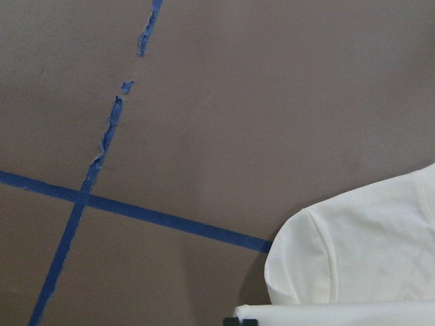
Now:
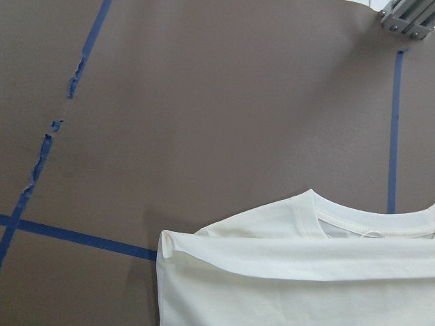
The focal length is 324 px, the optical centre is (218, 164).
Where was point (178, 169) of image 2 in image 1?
[270, 137]
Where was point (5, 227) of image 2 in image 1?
[73, 203]
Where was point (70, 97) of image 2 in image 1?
[141, 55]
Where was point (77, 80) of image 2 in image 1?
[148, 36]
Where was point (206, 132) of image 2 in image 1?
[301, 93]
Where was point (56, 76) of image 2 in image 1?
[125, 33]
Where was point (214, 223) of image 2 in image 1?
[318, 203]
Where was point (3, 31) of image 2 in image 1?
out of view
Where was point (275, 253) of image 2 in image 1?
[397, 242]
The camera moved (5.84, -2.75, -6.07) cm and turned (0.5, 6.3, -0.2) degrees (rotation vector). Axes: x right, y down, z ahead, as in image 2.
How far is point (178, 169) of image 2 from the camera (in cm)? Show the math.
Match in image 1: (270, 137)
Lens distortion: small
Without the rotation = (270, 137) rotated by (-0.5, -6.3, 0.2) degrees = (234, 140)
Parallax in x = 234 - 178 = 56 px
Pixels from centre = 234 - 218 = 16 px
Depth = (focal length * move right - pixels from centre * move ahead) / parallax = (324 * 5.84 - 16 * (-6.07)) / 56 = (1892.16 - (-97.12)) / 56 = 1989.28 / 56 = 35.5 cm
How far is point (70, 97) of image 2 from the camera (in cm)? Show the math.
Match in image 1: (141, 55)
Lens distortion: small
Without the rotation = (141, 55) rotated by (-0.5, -6.3, 0.2) degrees = (103, 54)
Parallax in y = 54 - 97 = -43 px
Pixels from centre = 54 - 164 = -110 px
Depth = (focal length * move down - pixels from centre * move ahead) / parallax = (324 * (-2.75) - (-110) * (-6.07)) / (-43) = (-891 - 667.7) / (-43) = -1558.7 / (-43) = 36.2 cm
